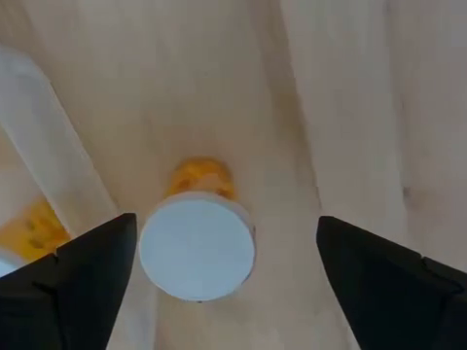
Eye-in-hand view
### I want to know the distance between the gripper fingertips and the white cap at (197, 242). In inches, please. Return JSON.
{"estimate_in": 0.7}

